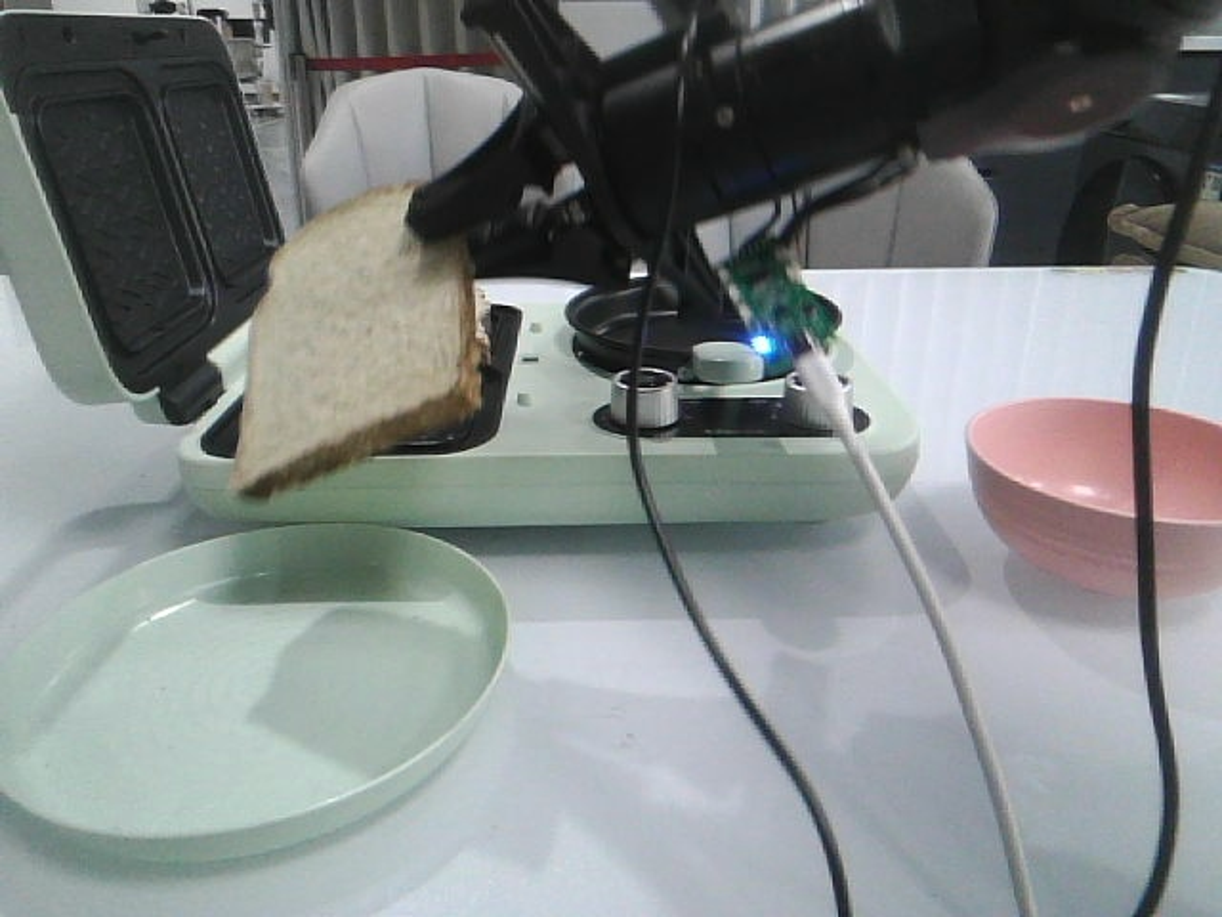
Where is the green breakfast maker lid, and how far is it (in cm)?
(140, 203), 46.6 cm
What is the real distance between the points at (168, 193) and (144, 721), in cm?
28.3
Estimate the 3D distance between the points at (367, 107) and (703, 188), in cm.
163.4
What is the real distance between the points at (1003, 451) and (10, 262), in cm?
46.3
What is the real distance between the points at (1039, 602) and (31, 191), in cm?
45.8
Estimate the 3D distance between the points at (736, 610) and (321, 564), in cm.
19.1
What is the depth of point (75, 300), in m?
0.39
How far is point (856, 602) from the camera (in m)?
0.42
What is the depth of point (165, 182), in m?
0.49
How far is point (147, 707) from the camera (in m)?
0.35
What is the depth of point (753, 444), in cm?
43.4
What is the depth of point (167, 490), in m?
0.53
